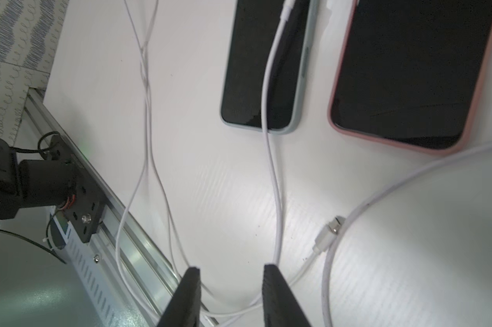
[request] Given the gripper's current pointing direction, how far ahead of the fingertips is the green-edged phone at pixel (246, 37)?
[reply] 6.9 inches
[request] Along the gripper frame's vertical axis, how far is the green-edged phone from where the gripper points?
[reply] Up by 2.2 inches
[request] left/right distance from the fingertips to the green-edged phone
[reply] Right by 0.5 inches
